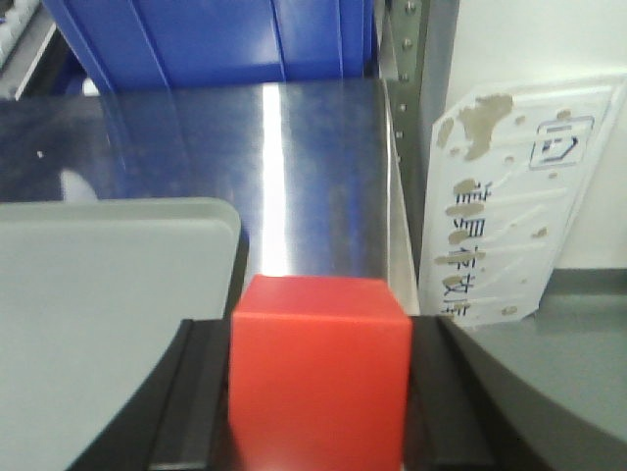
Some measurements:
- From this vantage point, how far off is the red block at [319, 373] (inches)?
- 3.4 in
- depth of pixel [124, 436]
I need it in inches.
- 2.9 in
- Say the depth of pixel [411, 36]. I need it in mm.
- 637 mm
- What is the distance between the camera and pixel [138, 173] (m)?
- 0.453 m
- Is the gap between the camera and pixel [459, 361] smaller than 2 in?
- no
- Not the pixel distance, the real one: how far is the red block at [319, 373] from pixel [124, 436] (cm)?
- 3.2 cm
